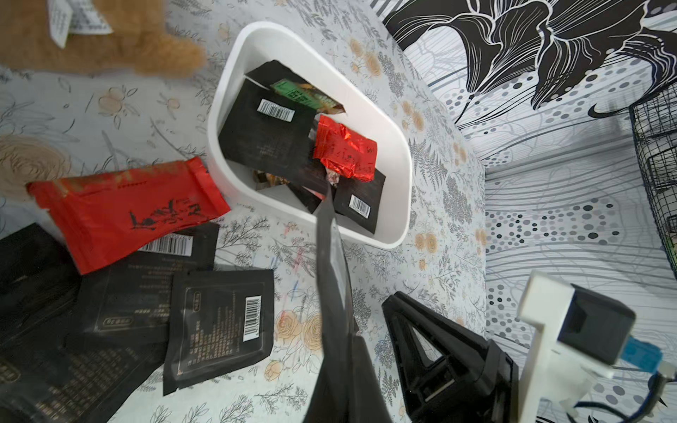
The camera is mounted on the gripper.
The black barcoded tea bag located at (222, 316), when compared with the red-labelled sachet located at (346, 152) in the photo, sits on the left.
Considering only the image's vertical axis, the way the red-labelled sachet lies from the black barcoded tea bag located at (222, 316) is up.
